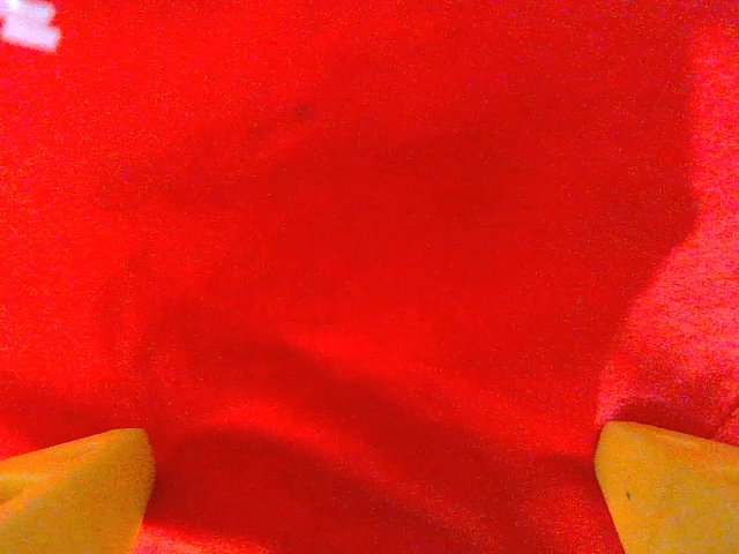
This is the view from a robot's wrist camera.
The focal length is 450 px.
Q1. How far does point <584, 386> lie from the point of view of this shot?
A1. 9.1 centimeters

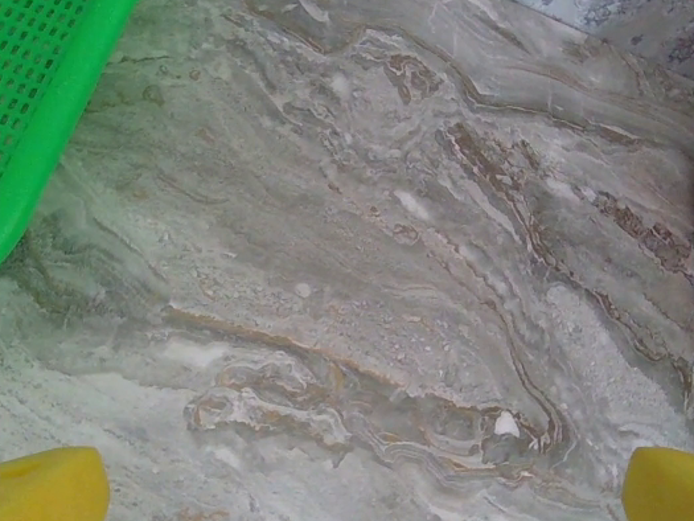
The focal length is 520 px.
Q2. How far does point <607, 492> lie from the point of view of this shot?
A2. 38.5 centimeters

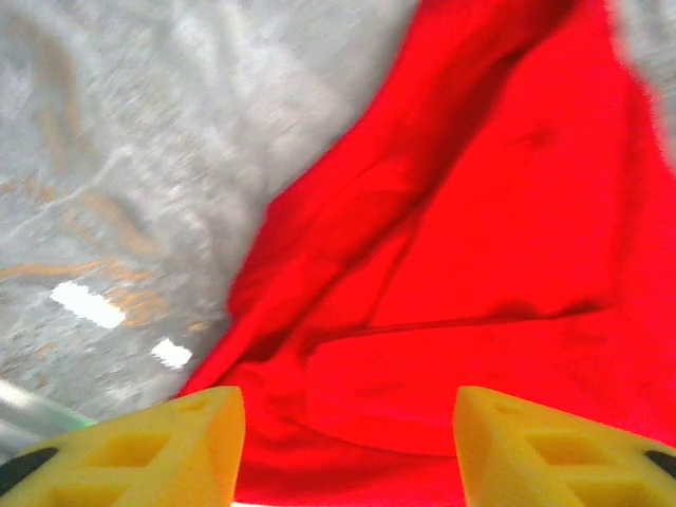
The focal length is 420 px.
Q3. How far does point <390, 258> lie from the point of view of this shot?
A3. 18.9 centimeters

